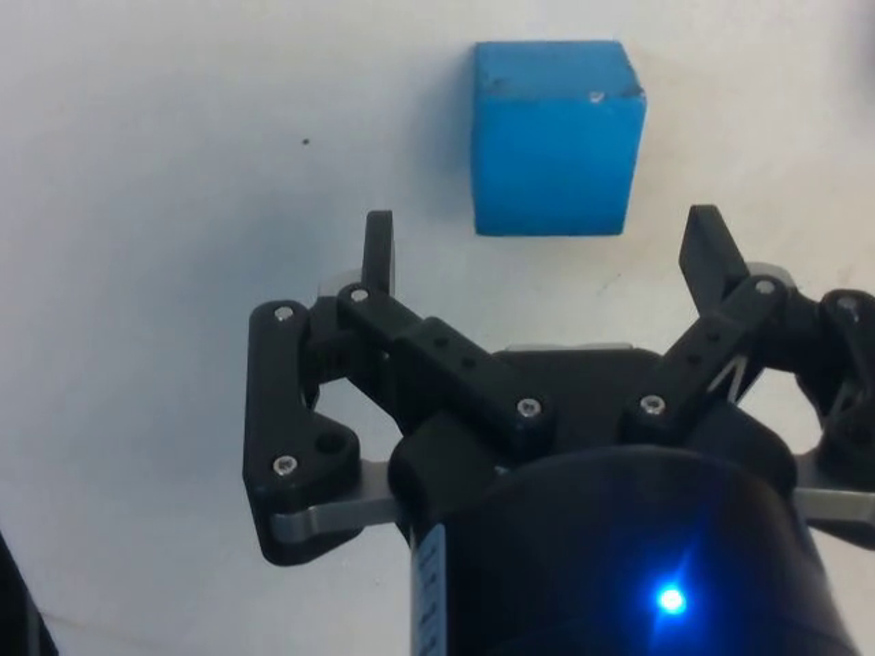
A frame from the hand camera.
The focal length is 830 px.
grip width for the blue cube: 52 mm
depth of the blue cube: 257 mm
